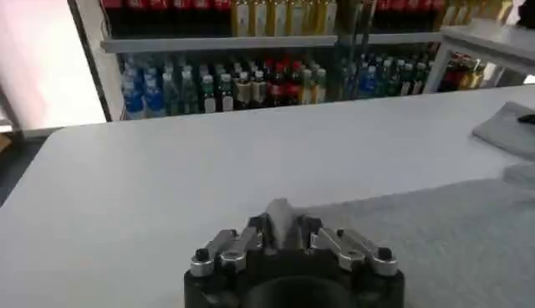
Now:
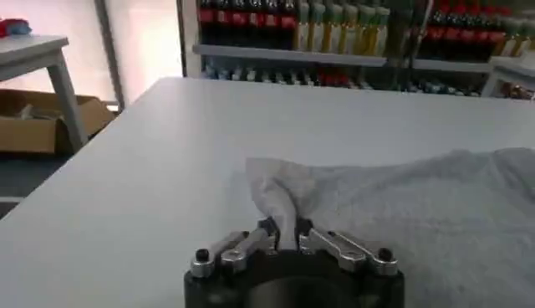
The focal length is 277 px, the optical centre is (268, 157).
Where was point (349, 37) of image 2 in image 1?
[296, 14]
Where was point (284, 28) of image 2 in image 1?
[219, 9]
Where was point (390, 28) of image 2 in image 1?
[339, 0]
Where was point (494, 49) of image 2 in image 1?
[437, 16]
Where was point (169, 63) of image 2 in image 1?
[72, 62]
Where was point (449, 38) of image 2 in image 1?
[396, 6]
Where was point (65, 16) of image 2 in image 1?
out of view
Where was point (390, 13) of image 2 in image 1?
out of view
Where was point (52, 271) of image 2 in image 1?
out of view
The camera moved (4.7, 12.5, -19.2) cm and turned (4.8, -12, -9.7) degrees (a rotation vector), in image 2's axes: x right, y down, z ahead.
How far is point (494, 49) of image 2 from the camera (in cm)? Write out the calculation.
Same point in image 1: (437, 16)
Lens distortion: small
Without the rotation = (437, 16) rotated by (-4.8, 12, 9.7) degrees = (545, 61)
Disparity in x = 545 − 494 = 51 px
Pixels from centre = 545 − 268 = 277 px
Depth = (focal length × move right − pixels from centre × move ahead) ÷ disparity = (277 × 4.7 − 277 × (-19.2)) ÷ 51 = (1301.9 − (-5318.4)) ÷ 51 = 6620.3 ÷ 51 = 129.8 cm
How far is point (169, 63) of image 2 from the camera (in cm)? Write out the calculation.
Same point in image 1: (72, 62)
Lens distortion: small
Without the rotation = (72, 62) rotated by (-4.8, 12, 9.7) degrees = (166, 73)
Disparity in y = 73 − 63 = 10 px
Pixels from centre = 73 − 157 = -84 px
Depth = (focal length × move down − pixels from centre × move ahead) ÷ disparity = (277 × 12.5 − (-84) × (-19.2)) ÷ 10 = (3462.5 − 1612.8) ÷ 10 = 1849.7 ÷ 10 = 185.0 cm
